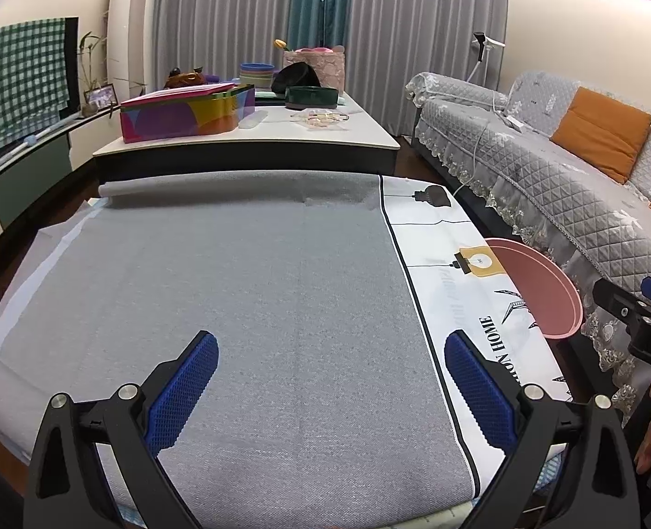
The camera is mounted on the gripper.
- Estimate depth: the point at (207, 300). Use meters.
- 0.280 meters.
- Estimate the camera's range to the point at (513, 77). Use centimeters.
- 152.6 centimeters.
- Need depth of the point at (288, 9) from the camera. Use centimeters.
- 145.6 centimeters.
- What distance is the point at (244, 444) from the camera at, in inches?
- 6.8 inches.
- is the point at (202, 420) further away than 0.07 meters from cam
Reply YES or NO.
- YES.
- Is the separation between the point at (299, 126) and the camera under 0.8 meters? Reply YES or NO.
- YES.
